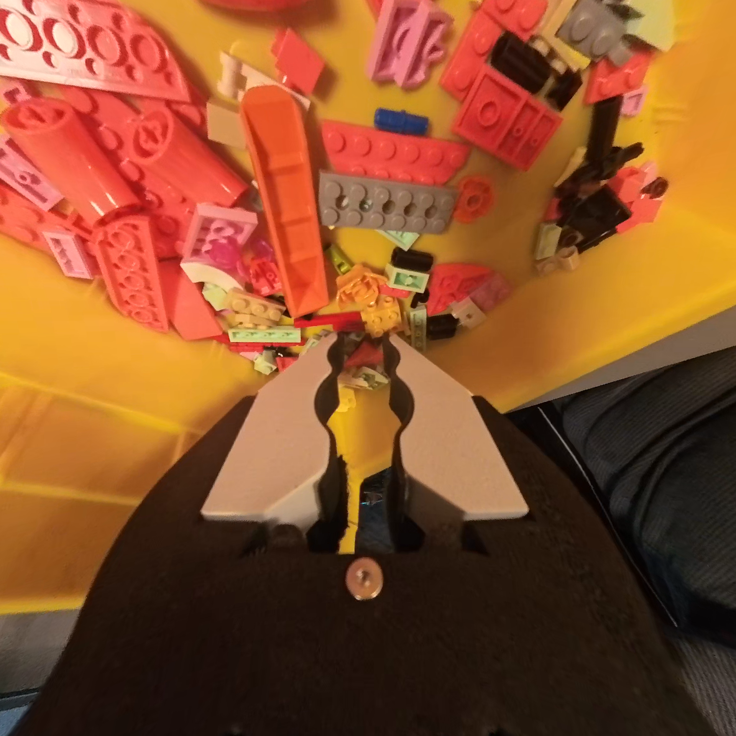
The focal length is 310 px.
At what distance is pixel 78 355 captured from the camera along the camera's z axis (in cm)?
10.1

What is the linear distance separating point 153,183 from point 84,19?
0.033m

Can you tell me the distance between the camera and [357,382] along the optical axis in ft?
0.568

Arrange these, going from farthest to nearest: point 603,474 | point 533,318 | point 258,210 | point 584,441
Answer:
point 584,441, point 603,474, point 533,318, point 258,210

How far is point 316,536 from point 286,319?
0.314 ft

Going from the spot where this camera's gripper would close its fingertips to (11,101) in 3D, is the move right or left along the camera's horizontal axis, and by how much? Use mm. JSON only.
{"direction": "left", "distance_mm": 88}

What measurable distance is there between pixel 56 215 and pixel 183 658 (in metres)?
0.126

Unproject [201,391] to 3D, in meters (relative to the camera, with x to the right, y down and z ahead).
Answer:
(-0.070, 0.010, 0.130)

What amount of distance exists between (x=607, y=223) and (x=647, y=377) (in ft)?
0.814

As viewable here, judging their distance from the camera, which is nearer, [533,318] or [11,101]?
[11,101]

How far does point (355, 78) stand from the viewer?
0.085 metres

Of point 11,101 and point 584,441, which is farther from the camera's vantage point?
point 584,441

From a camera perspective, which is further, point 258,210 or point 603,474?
point 603,474

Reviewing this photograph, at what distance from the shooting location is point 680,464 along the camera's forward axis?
0.851 feet

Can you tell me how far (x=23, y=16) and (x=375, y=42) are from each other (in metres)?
0.074

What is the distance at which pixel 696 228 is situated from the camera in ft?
0.378

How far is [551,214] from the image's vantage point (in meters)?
0.122

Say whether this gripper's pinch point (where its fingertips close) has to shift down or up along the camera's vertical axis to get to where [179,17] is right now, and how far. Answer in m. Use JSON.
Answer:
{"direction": "up", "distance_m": 0.066}

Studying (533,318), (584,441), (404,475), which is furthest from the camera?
(584,441)

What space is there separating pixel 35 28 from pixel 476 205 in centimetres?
12.2

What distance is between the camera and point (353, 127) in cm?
9.0

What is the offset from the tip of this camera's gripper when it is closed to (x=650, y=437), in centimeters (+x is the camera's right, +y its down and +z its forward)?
(25.8, 7.8, 13.0)

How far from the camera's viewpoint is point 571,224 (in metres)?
0.128

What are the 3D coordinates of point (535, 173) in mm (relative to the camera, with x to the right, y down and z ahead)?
(61, -71, 113)

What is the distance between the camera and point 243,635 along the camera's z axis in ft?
0.144

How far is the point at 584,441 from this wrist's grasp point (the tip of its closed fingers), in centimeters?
34.8

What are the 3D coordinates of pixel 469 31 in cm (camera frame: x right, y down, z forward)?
(2.6, -8.7, 7.9)
